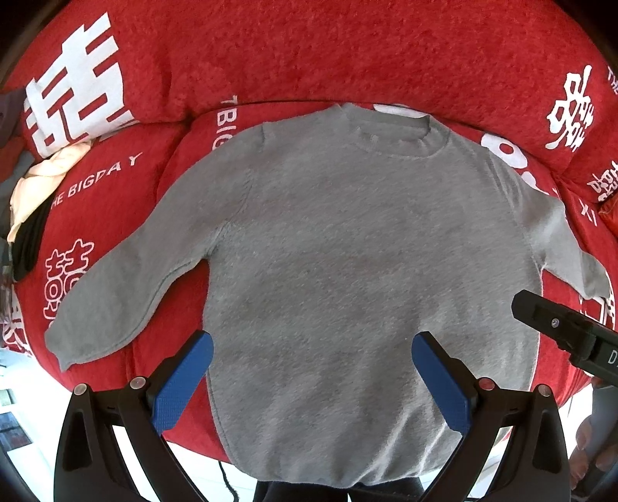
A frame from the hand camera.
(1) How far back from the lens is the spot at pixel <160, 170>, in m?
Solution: 0.309m
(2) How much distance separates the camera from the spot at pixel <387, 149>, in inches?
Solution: 10.7in
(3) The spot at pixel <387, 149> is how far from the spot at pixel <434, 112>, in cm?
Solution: 13.0cm
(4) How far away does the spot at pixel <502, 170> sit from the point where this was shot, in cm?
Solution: 26.4cm
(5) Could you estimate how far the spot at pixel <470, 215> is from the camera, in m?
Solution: 0.245m
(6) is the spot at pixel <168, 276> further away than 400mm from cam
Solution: no
